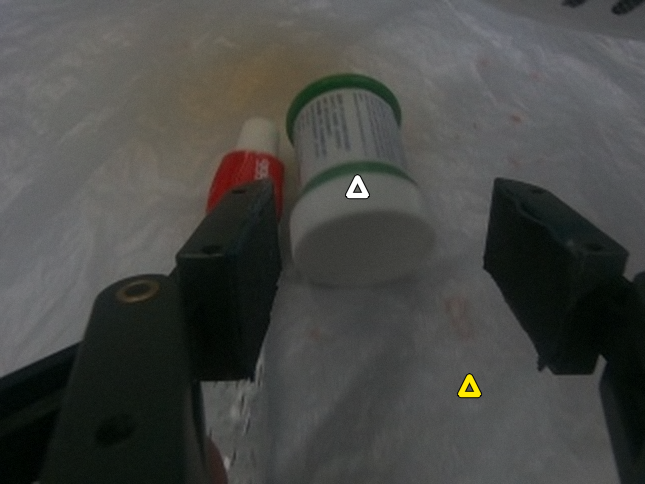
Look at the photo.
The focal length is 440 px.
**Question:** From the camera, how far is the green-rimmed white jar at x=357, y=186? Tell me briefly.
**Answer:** That's 11.1 cm.

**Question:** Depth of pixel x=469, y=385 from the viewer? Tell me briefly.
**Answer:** I'd estimate 12.2 cm.

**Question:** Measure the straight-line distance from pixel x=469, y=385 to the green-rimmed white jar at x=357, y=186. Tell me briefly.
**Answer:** Around 6.5 cm.

